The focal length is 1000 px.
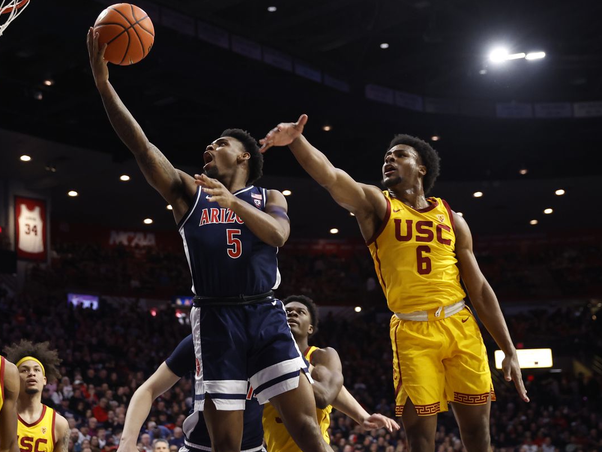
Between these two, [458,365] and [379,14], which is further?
[379,14]

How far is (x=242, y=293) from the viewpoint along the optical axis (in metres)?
5.15

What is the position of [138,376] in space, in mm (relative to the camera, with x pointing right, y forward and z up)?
(-3913, 23829, -3623)

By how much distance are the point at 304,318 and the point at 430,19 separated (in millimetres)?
18227

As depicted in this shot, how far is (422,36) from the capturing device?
25.7m

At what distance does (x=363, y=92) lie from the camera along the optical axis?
26464 mm

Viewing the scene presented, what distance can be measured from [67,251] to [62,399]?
12.3m

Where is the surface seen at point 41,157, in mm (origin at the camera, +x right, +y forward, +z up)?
(-7095, 27050, 1875)

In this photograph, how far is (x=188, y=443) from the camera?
609 cm

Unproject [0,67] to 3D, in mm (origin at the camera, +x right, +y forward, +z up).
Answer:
(-7065, 23211, 3720)

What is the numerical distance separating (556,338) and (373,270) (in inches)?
253

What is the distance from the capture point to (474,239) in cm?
3753

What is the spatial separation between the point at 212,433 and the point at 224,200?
1253 millimetres

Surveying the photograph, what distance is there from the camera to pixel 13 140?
25471 millimetres

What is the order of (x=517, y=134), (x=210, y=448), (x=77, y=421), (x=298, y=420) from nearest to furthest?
(x=298, y=420), (x=210, y=448), (x=77, y=421), (x=517, y=134)

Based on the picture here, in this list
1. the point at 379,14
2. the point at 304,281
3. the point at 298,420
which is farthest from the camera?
the point at 304,281

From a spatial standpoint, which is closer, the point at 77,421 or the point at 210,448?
the point at 210,448

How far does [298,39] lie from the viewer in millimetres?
25200

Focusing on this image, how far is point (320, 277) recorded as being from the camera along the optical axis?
114ft

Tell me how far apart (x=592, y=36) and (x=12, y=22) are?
15.0m

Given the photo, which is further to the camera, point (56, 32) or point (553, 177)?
point (553, 177)

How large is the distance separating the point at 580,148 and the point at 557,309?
21.8ft

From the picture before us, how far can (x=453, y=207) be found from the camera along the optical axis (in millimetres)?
33809
